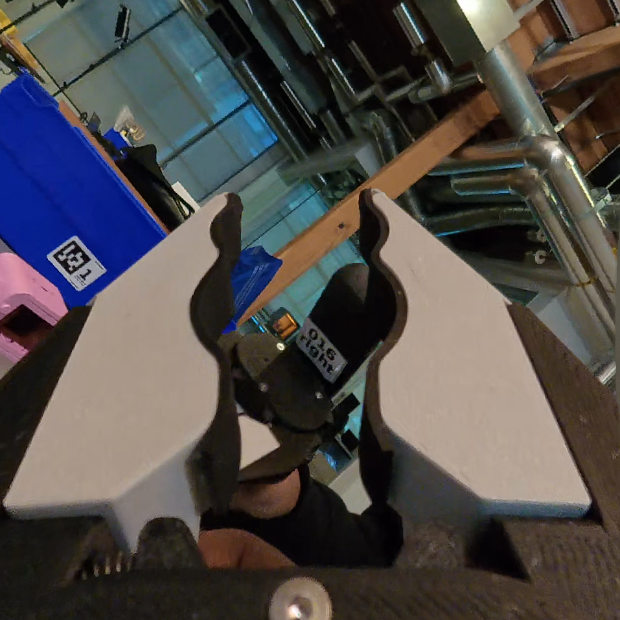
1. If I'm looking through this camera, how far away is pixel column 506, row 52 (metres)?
2.70 metres
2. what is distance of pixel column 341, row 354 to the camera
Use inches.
13 inches
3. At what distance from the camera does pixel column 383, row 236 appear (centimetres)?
12 centimetres
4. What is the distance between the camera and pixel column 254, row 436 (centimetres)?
29 centimetres
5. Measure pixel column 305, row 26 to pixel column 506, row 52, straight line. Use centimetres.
233 centimetres
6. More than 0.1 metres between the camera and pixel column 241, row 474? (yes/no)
yes
